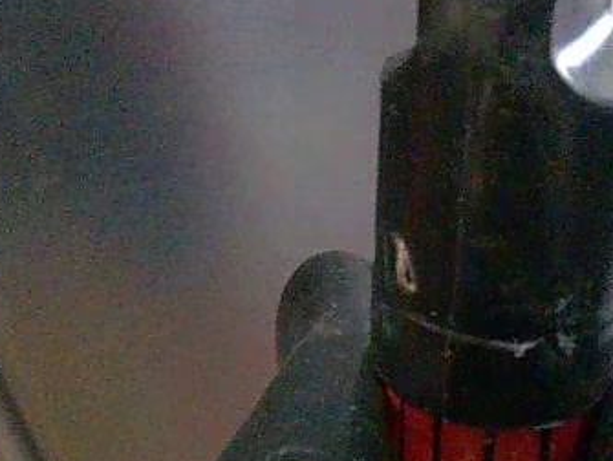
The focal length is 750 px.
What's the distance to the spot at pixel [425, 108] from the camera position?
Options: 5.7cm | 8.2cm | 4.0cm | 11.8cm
5.7cm

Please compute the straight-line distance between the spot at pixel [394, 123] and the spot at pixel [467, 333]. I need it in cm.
1.8cm

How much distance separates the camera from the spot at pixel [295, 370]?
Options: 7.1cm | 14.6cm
7.1cm

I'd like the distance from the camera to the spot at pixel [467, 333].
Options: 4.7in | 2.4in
2.4in

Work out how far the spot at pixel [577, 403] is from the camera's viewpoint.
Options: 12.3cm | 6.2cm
6.2cm

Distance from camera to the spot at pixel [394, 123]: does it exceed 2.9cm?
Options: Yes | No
Yes

